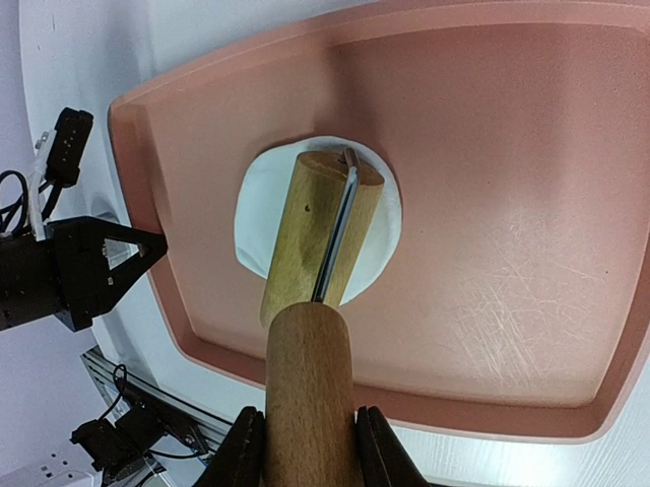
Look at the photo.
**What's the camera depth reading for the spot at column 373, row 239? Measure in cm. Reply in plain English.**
Close to 18.4 cm.

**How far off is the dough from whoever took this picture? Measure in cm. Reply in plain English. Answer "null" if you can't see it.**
Looks like 20.8 cm.

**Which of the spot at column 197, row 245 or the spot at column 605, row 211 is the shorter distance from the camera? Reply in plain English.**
The spot at column 605, row 211 is closest.

